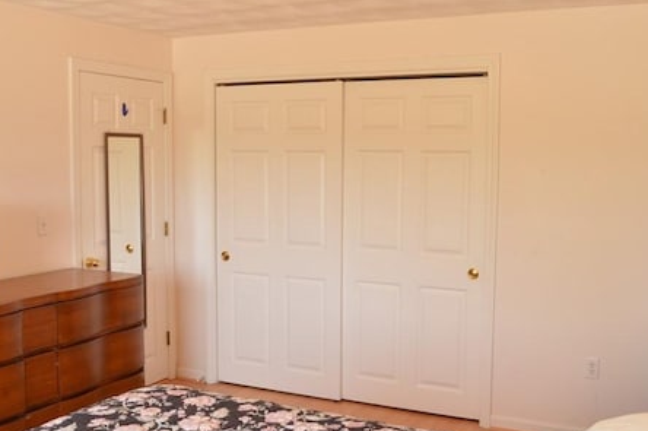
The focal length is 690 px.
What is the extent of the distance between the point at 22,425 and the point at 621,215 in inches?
120

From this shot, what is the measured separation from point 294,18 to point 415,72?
29.9 inches

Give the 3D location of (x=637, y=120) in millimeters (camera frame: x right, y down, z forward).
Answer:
(1597, -484, 3507)

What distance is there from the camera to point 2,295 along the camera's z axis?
3125 millimetres

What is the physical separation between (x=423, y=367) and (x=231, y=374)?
1373 mm

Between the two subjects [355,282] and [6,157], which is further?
[355,282]

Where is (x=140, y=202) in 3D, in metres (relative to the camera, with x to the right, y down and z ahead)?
(-1.16, -0.08, 4.43)

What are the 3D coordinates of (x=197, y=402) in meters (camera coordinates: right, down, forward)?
(-0.47, 0.70, 2.58)

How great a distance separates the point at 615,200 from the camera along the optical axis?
357 centimetres

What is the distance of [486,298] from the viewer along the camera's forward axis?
390 cm

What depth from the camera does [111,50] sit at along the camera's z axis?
4179mm

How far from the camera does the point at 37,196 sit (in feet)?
12.3

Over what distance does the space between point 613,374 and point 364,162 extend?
183 centimetres

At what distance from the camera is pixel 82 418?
2411 mm

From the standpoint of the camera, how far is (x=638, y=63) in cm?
349

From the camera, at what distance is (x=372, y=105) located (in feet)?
13.7

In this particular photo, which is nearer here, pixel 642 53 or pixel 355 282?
pixel 642 53

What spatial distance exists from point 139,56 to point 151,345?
1.87m

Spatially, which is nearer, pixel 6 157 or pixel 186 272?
pixel 6 157

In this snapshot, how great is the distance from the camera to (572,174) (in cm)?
365

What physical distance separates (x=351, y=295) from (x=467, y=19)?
1.76m
